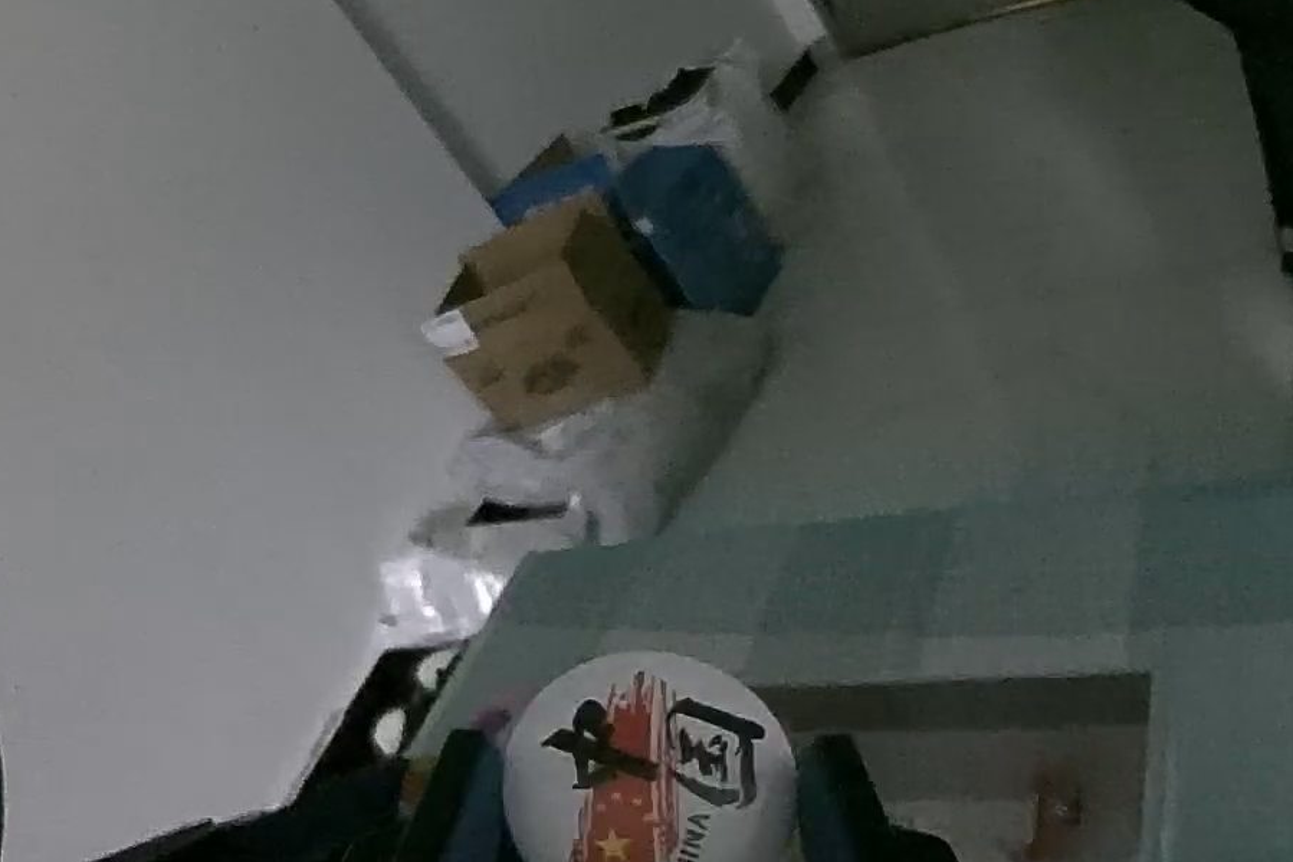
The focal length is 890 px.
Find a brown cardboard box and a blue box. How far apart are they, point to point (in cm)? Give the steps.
Brown cardboard box: at (554, 321), depth ≈ 112.5 cm
Blue box: at (682, 199), depth ≈ 129.2 cm
Gap in the image plane ≈ 29.0 cm
Depth gap = 129.2 - 112.5 = 16.7 cm
Distance = √(gap in the image plane² + depth gap²) = √(29.0² + 16.7²) = 33.5 cm
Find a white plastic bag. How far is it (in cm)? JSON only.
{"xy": [626, 458], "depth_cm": 112.7}
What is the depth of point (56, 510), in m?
0.85
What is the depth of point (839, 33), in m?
2.18
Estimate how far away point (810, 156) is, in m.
1.81
